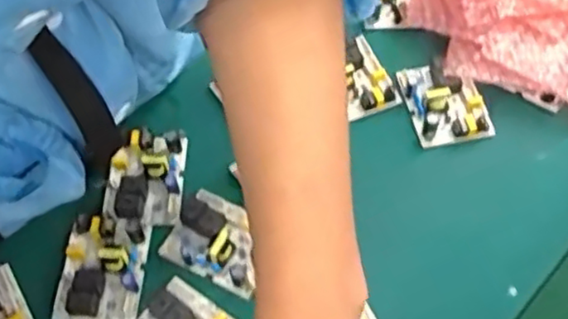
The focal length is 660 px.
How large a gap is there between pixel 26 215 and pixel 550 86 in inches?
16.50

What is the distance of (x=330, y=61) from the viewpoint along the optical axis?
0.980 ft

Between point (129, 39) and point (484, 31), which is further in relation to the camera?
point (484, 31)

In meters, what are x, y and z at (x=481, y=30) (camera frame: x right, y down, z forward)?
(0.169, -0.110, 0.569)

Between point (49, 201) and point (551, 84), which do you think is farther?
point (551, 84)

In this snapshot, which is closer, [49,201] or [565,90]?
[49,201]

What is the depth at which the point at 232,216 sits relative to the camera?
50.9cm

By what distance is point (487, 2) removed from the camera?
1.852 feet

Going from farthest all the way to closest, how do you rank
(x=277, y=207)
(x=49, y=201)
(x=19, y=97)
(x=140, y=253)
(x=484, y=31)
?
(x=484, y=31) > (x=140, y=253) > (x=49, y=201) > (x=19, y=97) > (x=277, y=207)

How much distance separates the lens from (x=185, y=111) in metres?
0.586

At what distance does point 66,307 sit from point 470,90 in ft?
1.217

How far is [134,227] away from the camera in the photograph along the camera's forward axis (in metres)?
0.496

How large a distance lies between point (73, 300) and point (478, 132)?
1.134 feet

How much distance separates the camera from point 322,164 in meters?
0.287

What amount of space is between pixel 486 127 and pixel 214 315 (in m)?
0.271

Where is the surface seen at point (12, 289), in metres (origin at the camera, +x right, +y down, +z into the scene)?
(-0.204, 0.098, 0.488)

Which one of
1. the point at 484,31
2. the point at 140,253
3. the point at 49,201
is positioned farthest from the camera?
the point at 484,31

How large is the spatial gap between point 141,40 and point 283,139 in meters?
0.231

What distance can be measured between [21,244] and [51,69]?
182 mm

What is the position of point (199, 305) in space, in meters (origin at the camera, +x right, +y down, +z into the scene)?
(-0.061, 0.106, 0.472)

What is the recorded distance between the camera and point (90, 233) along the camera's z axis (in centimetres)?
50.5

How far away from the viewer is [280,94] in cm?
28.6

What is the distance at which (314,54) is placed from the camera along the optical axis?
0.293 meters
